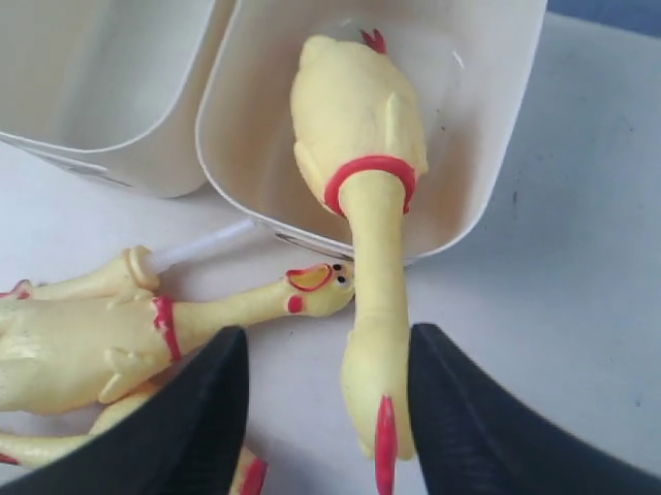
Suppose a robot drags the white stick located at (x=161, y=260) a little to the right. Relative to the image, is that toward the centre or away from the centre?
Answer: toward the centre
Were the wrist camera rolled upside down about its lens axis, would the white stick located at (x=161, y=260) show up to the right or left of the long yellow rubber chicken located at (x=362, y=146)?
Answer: right
